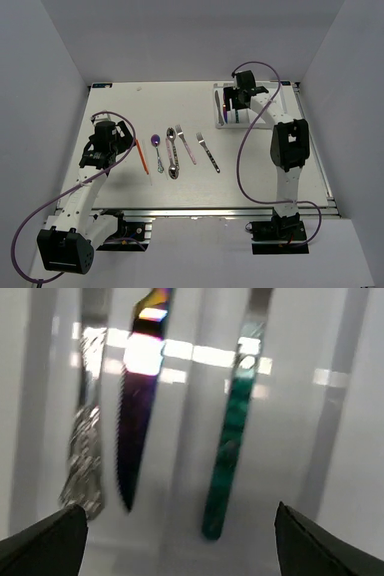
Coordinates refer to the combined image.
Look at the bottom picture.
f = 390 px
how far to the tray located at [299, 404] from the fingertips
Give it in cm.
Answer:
11 centimetres
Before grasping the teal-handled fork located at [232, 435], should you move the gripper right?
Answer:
yes
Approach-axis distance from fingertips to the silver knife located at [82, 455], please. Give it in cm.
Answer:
7 centimetres
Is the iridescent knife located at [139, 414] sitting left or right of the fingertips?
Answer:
left
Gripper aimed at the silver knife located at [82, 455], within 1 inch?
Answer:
no
